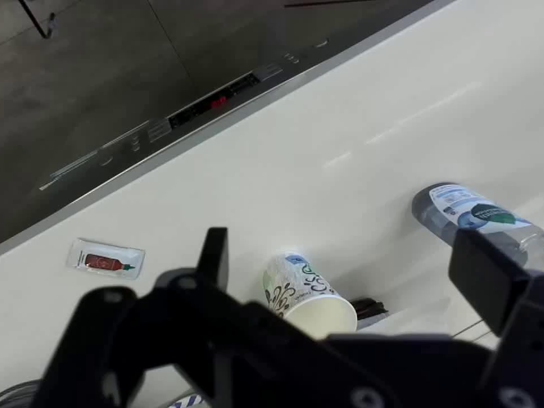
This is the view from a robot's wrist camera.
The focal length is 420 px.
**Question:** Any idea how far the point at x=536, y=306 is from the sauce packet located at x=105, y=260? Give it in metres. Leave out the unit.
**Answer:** 0.411

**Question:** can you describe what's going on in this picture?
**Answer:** a white tabletop is seen at a tilt, with a small sauce packet, a paper cup tipped on its side and a clear plastic bottle lying on it. black gripper parts cover much of the bottom and right of the view, and a dark grey floor shows past the table's edge.

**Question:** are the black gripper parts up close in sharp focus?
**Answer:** no, they're a bit blurry

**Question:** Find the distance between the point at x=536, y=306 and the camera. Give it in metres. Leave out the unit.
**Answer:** 0.104

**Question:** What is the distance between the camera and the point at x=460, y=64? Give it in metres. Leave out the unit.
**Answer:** 0.435

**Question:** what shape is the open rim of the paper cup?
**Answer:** round

